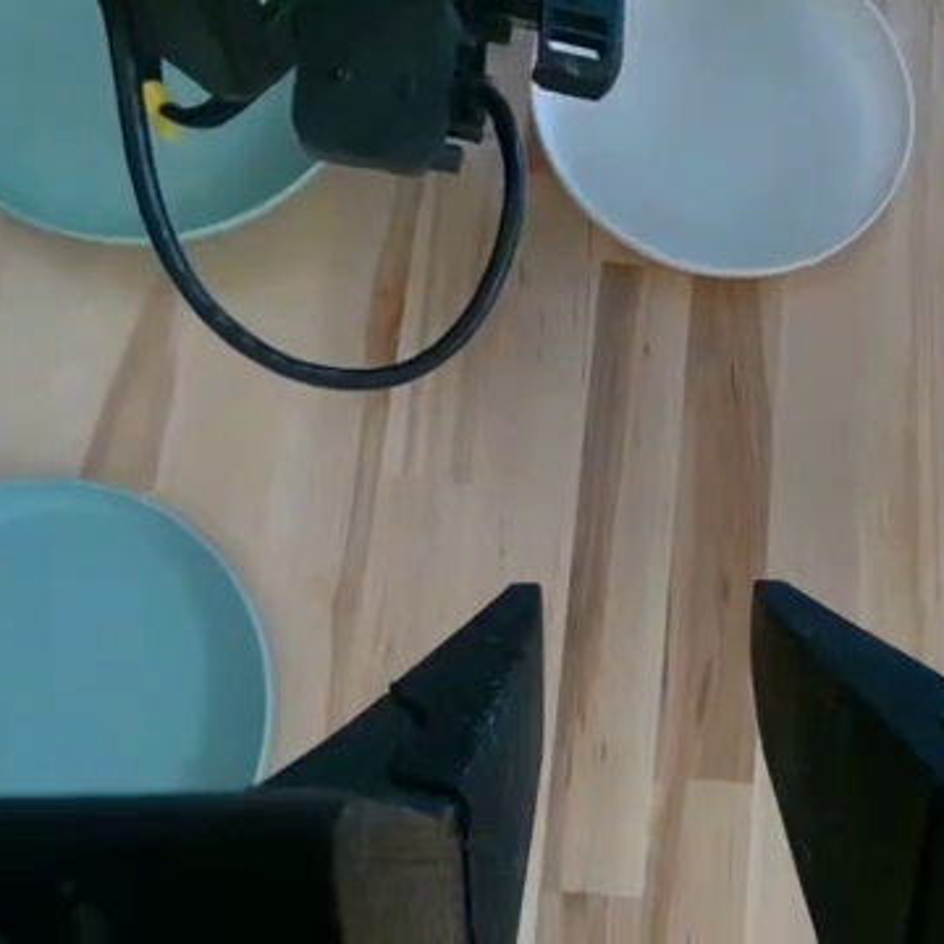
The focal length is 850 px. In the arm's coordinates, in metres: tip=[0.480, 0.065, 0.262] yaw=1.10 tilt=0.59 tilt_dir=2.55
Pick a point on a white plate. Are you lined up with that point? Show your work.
White plate: at (730, 161)
Spot straight below the gripper: (550, 656)
Gap right in the image ≈ 0.084 m
Gap up in the image ≈ 0.238 m
Image right, in the arm's axes = (cos(yaw), sin(yaw)) = (cos(1.10), sin(1.10)) = (0.454, 0.891)
Image up, in the arm's axes = (-sin(yaw), cos(yaw)) = (-0.891, 0.454)
Move = gap right · image right + gap up · image up = 0.084 · (0.454, 0.891) + 0.238 · (-0.891, 0.454) = (-0.174, 0.183) m
Goal = tip + move = (0.480, 0.065) + (-0.174, 0.183) = (0.306, 0.248) m
Length of the move = √((-0.174)² + 0.183²) = 0.253 m
Lined up (within 0.02 m)? 0.253 ≥ 0.02, so no
